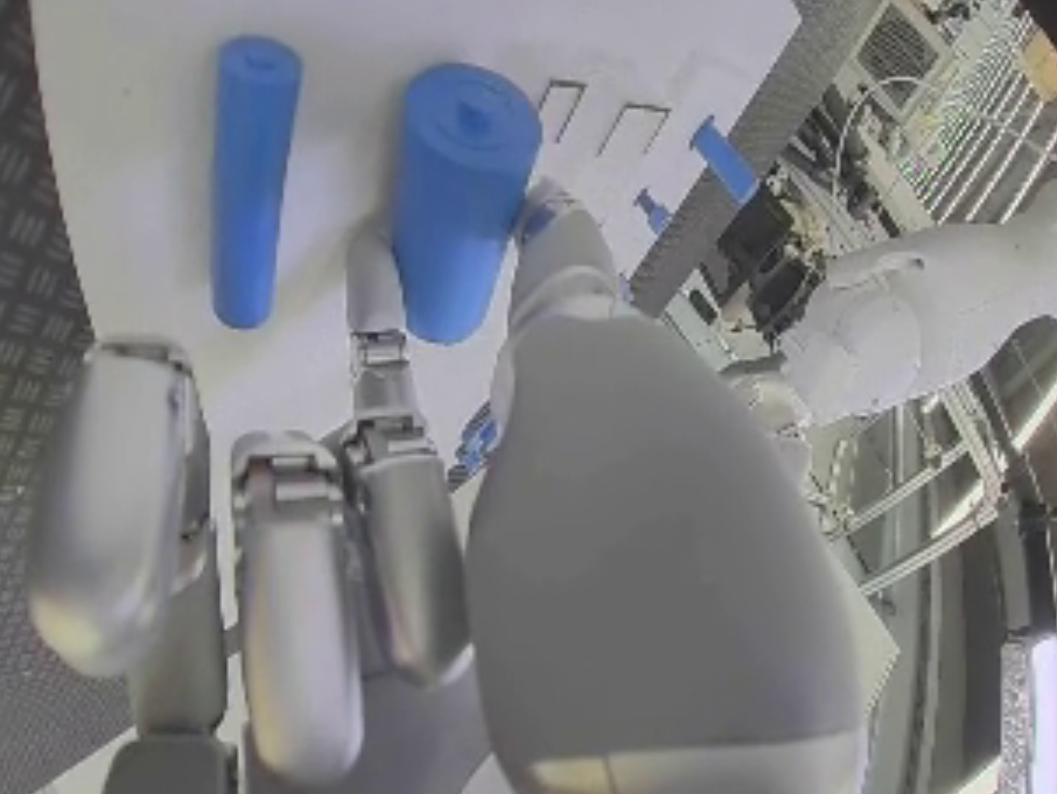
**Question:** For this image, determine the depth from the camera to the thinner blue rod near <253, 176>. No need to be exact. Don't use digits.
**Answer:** Seven centimetres.

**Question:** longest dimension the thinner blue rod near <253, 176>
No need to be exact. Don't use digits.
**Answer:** Five centimetres.

